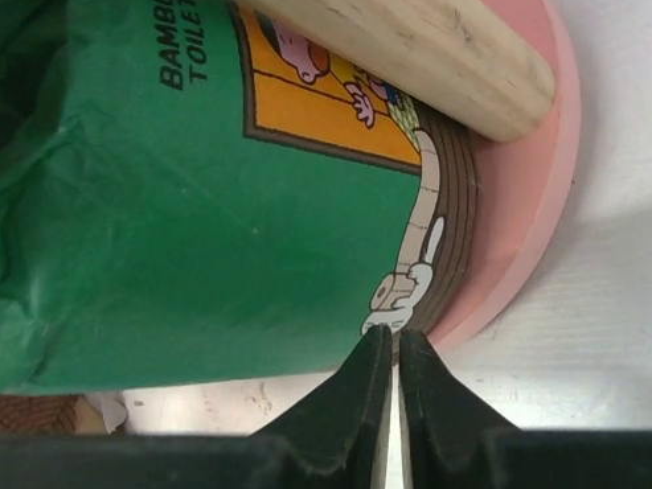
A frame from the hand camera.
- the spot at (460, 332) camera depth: 19.2cm
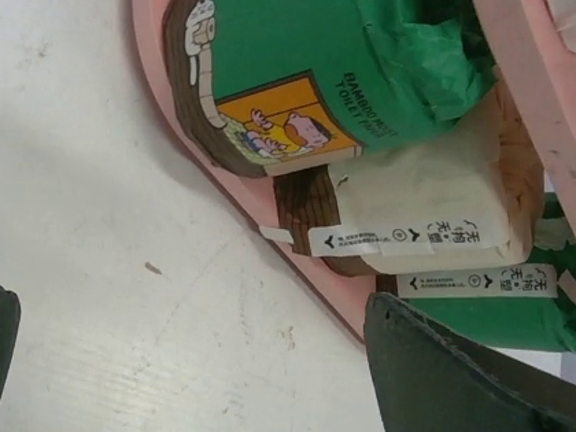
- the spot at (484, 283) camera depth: 39.1cm
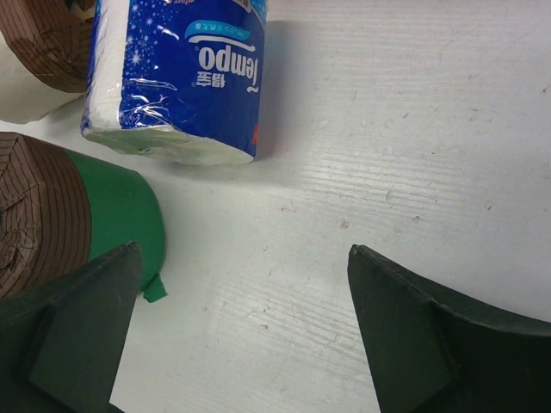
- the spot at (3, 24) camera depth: 25.2cm
